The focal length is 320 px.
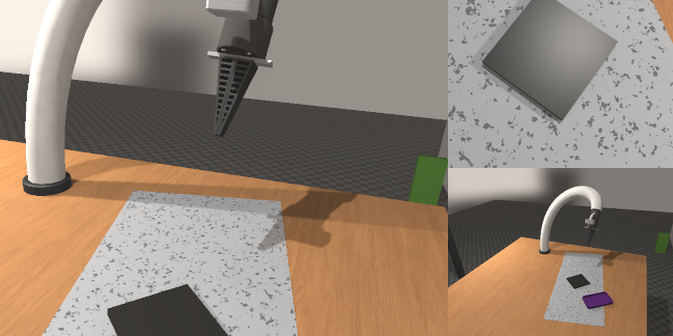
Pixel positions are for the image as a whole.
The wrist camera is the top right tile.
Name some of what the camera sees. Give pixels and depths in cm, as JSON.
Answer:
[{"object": "tile", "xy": [550, 53], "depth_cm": 35.1}]

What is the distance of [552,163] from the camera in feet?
1.111

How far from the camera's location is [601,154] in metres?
0.345

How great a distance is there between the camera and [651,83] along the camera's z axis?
365 millimetres

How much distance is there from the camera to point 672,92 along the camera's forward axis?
14.35 inches

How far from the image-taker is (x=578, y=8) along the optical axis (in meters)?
0.375

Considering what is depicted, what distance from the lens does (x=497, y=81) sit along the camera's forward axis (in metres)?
0.350

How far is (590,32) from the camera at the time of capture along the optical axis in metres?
0.360
